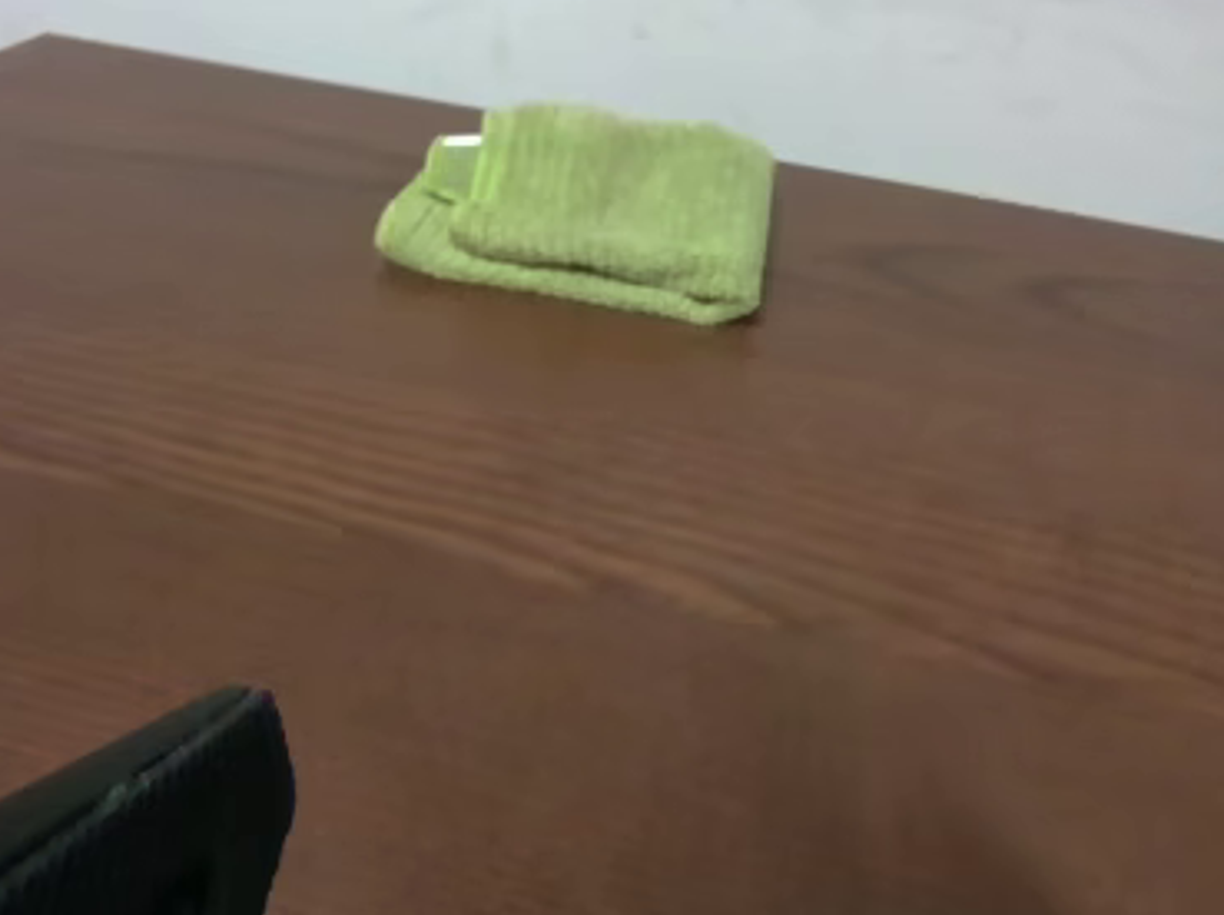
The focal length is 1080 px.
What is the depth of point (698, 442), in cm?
39.7
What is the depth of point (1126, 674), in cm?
32.7
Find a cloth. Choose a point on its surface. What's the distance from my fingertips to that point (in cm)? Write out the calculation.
Where the fingertips would meet: pixel (764, 753), depth ≈ 9.5 cm
Cloth: pixel (602, 207), depth ≈ 48.2 cm
Ahead = object depth - fingertip depth = 48.2 - 9.5 = 38.7 cm
Right of the fingertips ≈ -7.7 cm
Down from the fingertips ≈ -10.7 cm
Total distance = √(ahead² + right² + down²) = √(38.7² + (-7.7)² + (-10.7)²) = 40.9 cm
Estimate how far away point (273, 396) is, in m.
0.39
